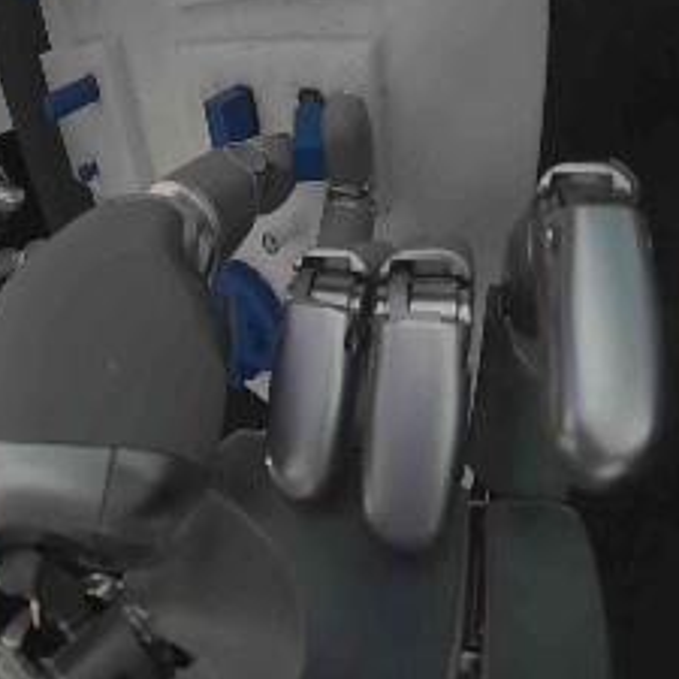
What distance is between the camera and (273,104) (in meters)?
0.139

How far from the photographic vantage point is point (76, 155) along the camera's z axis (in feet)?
0.950

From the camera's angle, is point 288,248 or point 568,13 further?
point 288,248

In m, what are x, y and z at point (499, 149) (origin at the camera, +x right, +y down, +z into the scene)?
(0.047, -0.041, 0.109)

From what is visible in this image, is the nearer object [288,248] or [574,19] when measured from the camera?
[574,19]

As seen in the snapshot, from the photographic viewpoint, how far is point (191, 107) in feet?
0.558

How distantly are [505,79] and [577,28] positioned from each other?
23 mm

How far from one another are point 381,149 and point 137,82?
16.7cm

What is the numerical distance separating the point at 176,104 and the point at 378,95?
12.8cm

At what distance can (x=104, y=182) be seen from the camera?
0.275 m

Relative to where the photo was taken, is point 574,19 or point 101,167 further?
point 101,167

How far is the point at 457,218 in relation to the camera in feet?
0.424

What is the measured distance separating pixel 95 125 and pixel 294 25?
19.9 cm

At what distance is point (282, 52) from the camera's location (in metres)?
0.123

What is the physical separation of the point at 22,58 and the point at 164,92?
34.4 centimetres

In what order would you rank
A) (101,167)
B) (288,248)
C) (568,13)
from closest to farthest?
(568,13) → (288,248) → (101,167)

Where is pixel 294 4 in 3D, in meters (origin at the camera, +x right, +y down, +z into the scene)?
(-0.013, -0.091, 0.119)

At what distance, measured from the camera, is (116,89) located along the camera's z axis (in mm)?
201

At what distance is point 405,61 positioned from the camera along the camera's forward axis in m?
0.111

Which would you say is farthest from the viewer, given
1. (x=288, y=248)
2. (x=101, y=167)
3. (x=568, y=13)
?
(x=101, y=167)

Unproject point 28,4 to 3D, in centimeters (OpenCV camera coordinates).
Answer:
(-29.9, -24.8, 26.0)

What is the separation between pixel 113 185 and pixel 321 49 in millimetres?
222

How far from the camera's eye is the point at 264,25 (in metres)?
0.131
